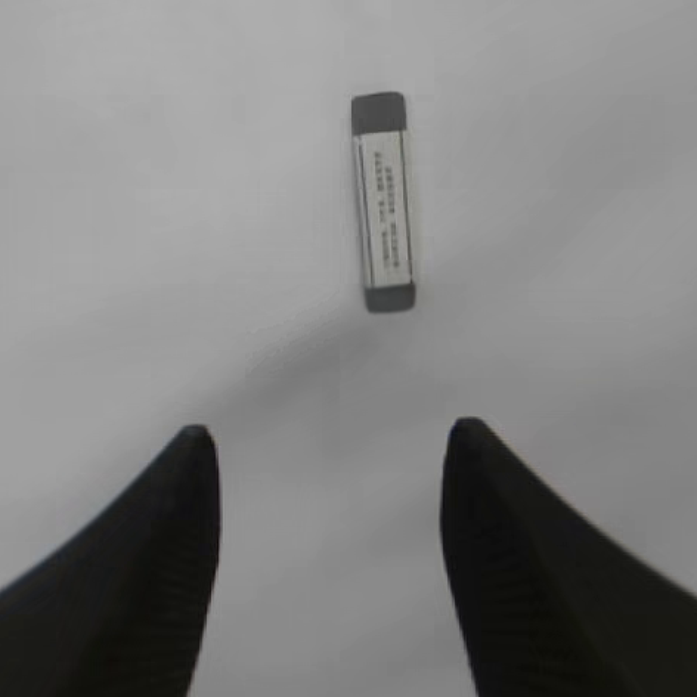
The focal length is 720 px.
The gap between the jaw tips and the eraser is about 10.5 centimetres.
